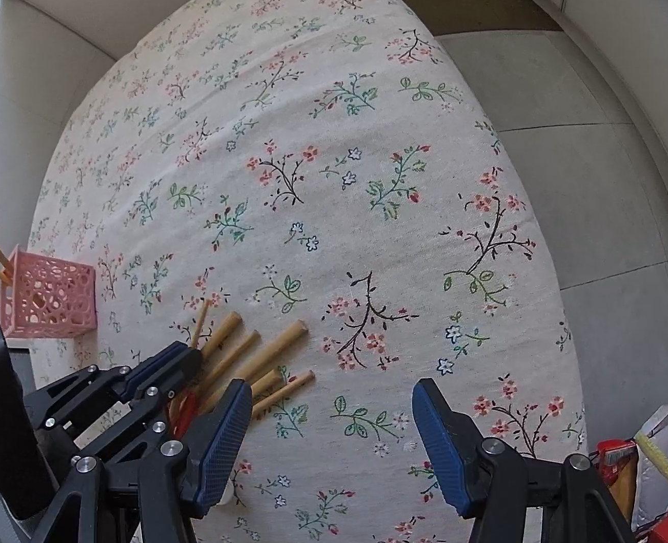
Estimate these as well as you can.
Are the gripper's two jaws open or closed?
The gripper's jaws are open.
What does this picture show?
A robot gripper reaches over a table with a floral cloth, with a bunch of wooden sticks and a pink basket on the left.
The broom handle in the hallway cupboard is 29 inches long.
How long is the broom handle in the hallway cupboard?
The broom handle is 29 inches long.
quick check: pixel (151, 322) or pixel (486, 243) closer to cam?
Pixel (486, 243)
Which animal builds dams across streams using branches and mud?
Beavers build dams from branches and mud.
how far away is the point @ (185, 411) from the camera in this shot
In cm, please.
About 19.1 cm
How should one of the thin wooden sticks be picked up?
Pinch it gently and lift straight out.
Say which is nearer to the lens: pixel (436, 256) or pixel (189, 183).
Pixel (436, 256)
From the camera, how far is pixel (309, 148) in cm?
About 20.6 cm
